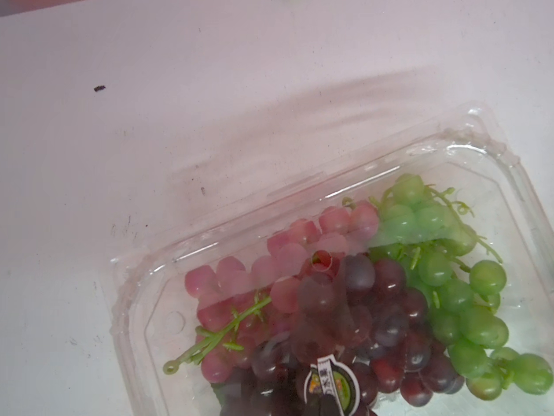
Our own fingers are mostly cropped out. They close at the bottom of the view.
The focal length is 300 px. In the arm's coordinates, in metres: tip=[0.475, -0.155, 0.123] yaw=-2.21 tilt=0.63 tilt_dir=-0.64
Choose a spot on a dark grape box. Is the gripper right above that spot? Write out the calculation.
Dark grape box: at (395, 279)
Going straight down, the gripper lands at: (319, 392)
Gap right in the picture: about 0.040 m
Gap up in the picture: about 0.042 m
Picture right, in the arm's axes = (cos(yaw), sin(yaw)) = (cos(-2.21), sin(-2.21)) = (-0.597, -0.803)
Picture up, in the arm's axes = (-sin(yaw), cos(yaw)) = (0.803, -0.597)
Move = gap right * picture right + gap up * picture up = 0.040 * (-0.597, -0.803) + 0.042 * (0.803, -0.597) = (0.010, -0.057) m
Target = tip + move = (0.475, -0.155) + (0.010, -0.057) = (0.485, -0.212) m
Length of the move = sqrt(0.010^2 + (-0.057)^2) = 0.058 m
Lined up (within 0.02 m)? 0.058 >= 0.02, so no
